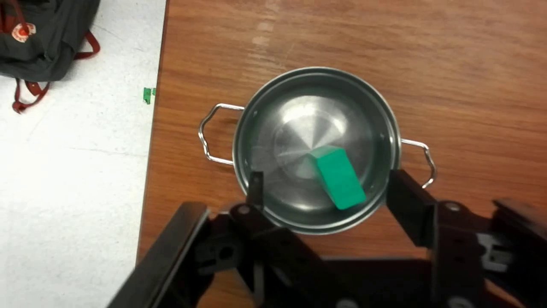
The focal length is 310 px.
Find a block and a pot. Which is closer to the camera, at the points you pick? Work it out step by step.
Block: pixel (340, 177), depth: about 18.0 cm
Pot: pixel (295, 171), depth: about 20.4 cm
Compare the depths: 18.0 < 20.4
Closer: block
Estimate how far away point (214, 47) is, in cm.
20.9
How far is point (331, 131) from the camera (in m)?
0.202
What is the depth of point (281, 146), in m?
0.203
